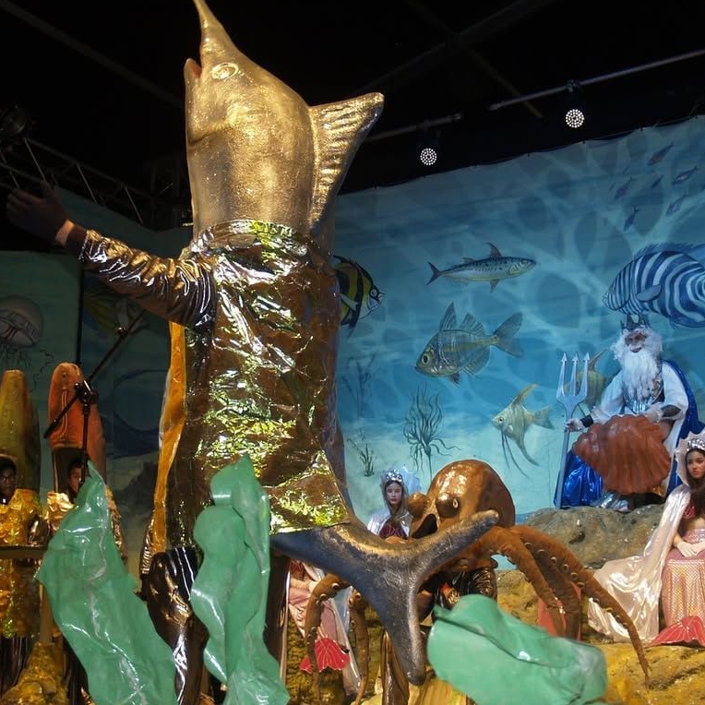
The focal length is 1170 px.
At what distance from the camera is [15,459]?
259 inches

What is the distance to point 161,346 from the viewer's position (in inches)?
418

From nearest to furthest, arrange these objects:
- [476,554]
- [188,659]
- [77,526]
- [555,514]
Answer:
[77,526], [188,659], [476,554], [555,514]

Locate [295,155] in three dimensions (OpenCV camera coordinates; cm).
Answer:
(-11, -38, 225)

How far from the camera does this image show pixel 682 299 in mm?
8708

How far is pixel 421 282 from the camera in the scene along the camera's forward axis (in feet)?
31.8

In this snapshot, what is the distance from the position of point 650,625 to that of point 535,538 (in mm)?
3219

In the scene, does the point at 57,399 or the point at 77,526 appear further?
the point at 57,399

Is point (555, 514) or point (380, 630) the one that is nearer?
point (380, 630)

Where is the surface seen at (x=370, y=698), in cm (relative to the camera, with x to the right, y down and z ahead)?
(9, 173, 583)

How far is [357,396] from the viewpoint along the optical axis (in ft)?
32.0

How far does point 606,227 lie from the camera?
29.9 ft

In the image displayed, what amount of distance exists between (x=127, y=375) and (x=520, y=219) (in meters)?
3.77

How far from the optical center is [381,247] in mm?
9856

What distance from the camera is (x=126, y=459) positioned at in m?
10.4

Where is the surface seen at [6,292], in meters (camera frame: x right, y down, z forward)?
(-2.94, -0.51, 9.83)

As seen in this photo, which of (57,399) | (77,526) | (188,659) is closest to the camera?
(77,526)

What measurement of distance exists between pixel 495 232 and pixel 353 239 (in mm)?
1268

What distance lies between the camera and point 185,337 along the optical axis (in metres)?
2.17

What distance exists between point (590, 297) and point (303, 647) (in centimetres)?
344

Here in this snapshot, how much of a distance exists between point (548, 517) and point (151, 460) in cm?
372

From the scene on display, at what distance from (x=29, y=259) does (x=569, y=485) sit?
4.88m

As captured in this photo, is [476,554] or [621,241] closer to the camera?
[476,554]
